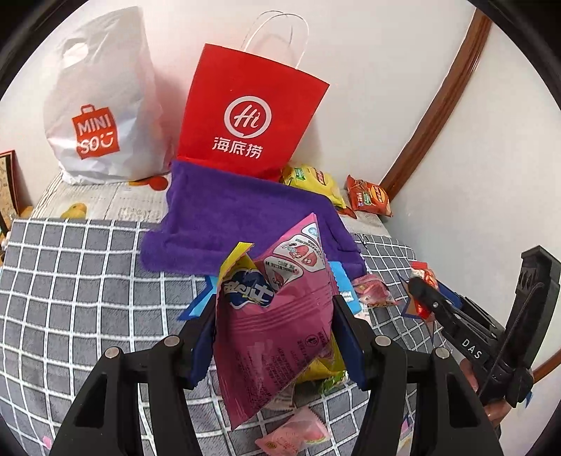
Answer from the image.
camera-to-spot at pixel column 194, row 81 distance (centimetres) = 25.5
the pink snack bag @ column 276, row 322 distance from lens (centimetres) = 8.9
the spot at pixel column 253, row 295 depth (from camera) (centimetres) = 10.1
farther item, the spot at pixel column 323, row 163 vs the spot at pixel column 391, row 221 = spot at pixel column 391, row 221
